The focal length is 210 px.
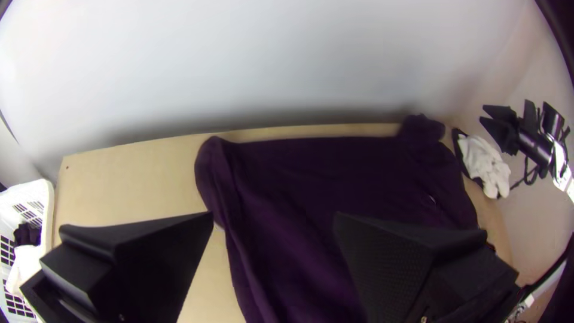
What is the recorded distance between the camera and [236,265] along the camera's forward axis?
0.736 ft

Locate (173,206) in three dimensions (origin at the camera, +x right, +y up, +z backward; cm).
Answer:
(-13.2, -5.4, -24.9)

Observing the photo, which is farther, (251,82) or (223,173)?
(251,82)

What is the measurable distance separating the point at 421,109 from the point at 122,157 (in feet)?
2.838

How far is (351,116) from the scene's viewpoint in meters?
0.534

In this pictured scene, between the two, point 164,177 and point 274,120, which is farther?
point 274,120

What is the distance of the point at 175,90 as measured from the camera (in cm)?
34.1

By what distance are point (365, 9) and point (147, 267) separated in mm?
435

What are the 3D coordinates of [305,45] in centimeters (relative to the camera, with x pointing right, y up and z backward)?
(5.9, 21.8, -32.5)

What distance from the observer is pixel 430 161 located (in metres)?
0.365

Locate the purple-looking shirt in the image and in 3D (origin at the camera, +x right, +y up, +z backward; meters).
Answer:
(323, 198), at (0.075, -0.048, -0.292)

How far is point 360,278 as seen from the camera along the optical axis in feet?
0.240

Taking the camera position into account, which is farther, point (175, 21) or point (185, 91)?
point (185, 91)

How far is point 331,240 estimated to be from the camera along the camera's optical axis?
0.257m

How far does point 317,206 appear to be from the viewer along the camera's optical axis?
11.13 inches

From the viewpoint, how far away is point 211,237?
9.35 inches

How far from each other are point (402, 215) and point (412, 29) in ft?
1.320

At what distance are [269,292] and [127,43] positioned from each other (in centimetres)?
41.6
